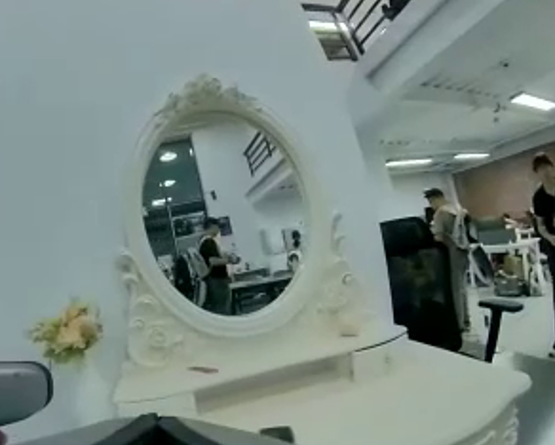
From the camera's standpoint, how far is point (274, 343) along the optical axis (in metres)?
0.731

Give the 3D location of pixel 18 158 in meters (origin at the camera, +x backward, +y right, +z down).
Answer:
(-0.576, -0.673, -0.215)

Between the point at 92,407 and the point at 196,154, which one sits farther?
the point at 196,154

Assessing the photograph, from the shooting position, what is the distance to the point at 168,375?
1.941 ft

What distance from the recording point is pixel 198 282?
0.720m

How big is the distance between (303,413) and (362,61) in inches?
133.40

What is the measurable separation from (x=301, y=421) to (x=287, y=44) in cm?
106.3

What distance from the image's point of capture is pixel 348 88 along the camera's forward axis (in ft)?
11.393

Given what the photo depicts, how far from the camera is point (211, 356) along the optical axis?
2.190ft

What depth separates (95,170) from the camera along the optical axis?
65.2cm

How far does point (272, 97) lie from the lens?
0.869 meters

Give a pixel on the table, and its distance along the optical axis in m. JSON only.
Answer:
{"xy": [407, 409], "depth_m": 0.515}

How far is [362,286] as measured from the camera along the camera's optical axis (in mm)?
856

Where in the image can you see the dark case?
[278, 434]

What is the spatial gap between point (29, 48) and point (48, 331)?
88.4 cm

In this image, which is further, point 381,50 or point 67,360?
point 381,50

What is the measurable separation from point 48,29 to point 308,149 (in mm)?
896

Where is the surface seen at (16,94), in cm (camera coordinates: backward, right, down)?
(-60.0, -70.9, -43.3)

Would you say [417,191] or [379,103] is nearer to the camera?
[379,103]
